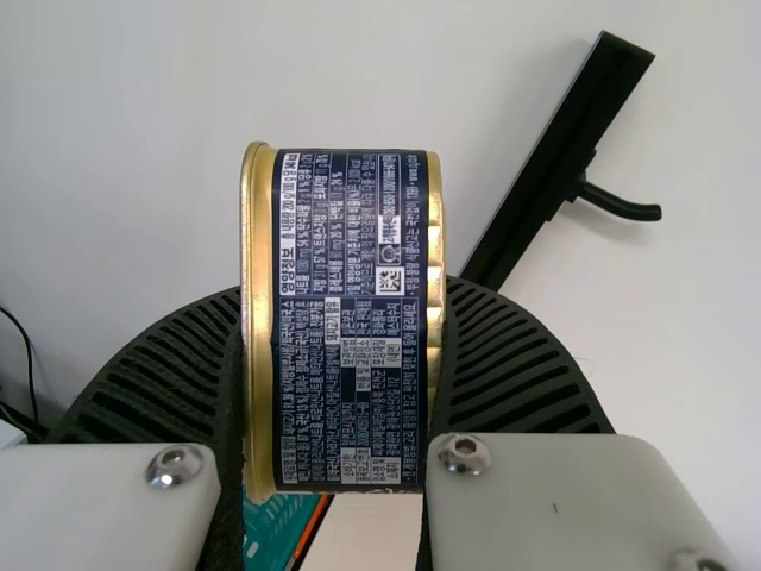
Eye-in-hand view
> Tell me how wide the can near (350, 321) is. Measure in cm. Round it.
5
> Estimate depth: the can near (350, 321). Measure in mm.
105
